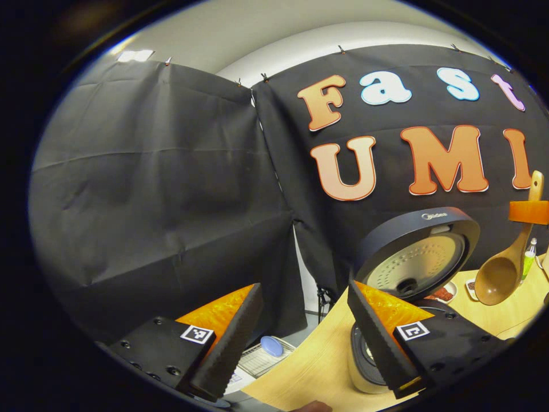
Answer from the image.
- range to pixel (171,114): 58.2 centimeters
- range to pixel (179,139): 61.0 centimeters
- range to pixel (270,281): 88.3 centimeters
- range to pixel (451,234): 15.5 centimeters
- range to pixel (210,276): 60.1 centimeters
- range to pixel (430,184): 52.2 centimeters
